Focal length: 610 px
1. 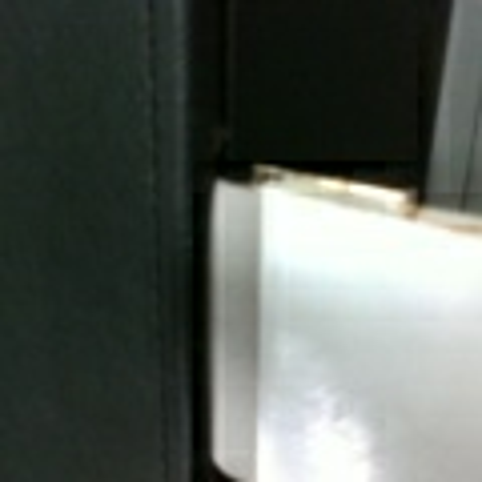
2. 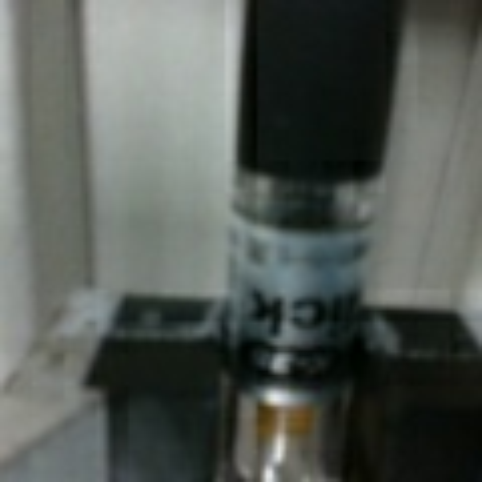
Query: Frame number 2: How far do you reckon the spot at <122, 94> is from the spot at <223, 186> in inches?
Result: Estimated: 0.7 inches.
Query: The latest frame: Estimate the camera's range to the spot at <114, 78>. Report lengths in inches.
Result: 3.3 inches or so.
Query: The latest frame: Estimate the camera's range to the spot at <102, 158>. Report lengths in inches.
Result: Depth: 3.5 inches.
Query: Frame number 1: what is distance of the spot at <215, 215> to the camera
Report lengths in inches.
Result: I'd estimate 2.9 inches.
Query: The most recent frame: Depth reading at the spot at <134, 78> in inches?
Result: Around 3.3 inches.
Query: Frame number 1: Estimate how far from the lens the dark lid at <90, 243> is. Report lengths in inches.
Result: Roughly 3.7 inches.
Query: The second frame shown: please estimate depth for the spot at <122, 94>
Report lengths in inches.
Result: Maybe 3.3 inches.
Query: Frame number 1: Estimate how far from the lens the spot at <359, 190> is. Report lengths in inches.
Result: 2.4 inches from the camera.
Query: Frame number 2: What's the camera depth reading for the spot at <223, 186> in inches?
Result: Its depth is about 3.5 inches.
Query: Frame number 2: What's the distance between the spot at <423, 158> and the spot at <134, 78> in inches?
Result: That's roughly 1.6 inches.
